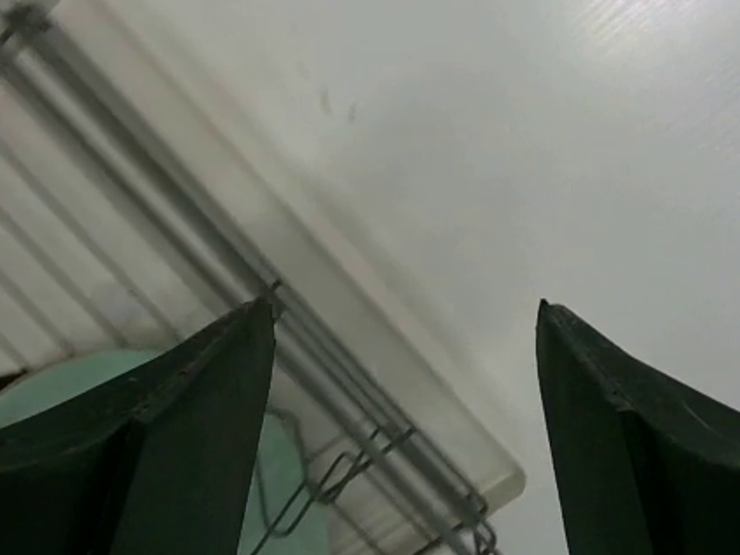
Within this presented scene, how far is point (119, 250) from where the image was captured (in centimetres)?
40.7

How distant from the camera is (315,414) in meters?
0.41

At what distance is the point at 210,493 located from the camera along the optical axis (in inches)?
4.53

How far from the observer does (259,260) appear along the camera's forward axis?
1.242 ft

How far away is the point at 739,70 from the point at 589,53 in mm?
78

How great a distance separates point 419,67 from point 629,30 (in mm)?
113

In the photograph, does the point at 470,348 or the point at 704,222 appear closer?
the point at 704,222

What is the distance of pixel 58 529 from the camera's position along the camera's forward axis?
71 millimetres

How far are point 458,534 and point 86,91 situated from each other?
1.045ft

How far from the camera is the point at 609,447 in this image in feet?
0.29

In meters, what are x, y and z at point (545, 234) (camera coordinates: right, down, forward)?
(0.099, -0.024, 0.380)

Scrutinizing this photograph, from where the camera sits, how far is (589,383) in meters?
0.10

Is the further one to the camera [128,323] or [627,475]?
[128,323]

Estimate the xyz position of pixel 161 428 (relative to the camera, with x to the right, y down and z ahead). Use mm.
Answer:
(-27, 20, 95)

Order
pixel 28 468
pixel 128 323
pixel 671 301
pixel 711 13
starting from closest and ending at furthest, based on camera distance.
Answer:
pixel 28 468 → pixel 711 13 → pixel 671 301 → pixel 128 323

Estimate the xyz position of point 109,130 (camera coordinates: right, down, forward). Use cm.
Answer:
(-14.0, -8.0, 37.8)

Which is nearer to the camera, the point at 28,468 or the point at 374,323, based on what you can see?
the point at 28,468

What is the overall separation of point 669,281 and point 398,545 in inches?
8.60

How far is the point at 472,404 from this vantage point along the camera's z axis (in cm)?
39.6

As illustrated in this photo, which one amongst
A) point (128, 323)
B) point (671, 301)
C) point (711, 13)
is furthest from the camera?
point (128, 323)

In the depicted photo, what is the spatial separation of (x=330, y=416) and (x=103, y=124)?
205 millimetres

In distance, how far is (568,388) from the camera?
0.376 feet

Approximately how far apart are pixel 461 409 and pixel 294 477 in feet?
0.33
